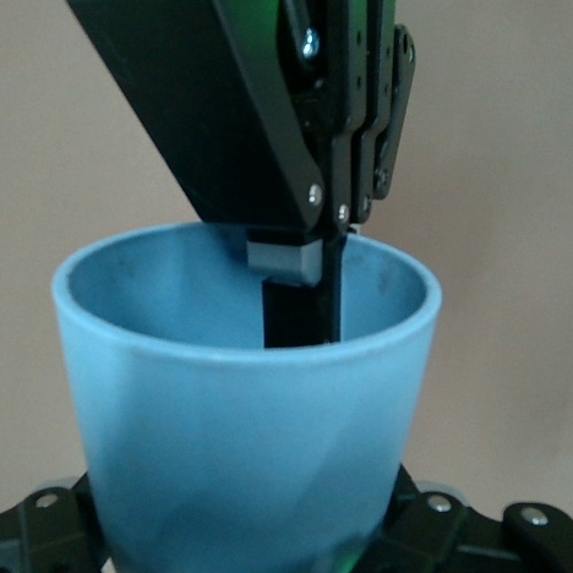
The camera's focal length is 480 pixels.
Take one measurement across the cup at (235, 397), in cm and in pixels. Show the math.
Real size ≈ 6.9 cm
Endpoints: (72, 397), (416, 397)
Apparent size = 416 − 72 = 344 px
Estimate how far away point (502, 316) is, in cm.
46.0
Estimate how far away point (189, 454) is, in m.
0.081
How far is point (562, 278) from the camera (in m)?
0.458
